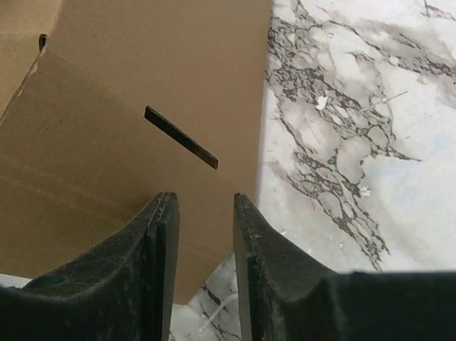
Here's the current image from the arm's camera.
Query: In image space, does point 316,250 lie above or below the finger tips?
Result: Below
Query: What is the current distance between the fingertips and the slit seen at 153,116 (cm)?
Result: 3.6 cm
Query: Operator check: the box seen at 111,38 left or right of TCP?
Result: Left
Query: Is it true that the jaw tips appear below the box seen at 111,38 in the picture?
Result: Yes
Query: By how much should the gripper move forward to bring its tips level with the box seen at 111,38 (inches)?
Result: 1.0 in
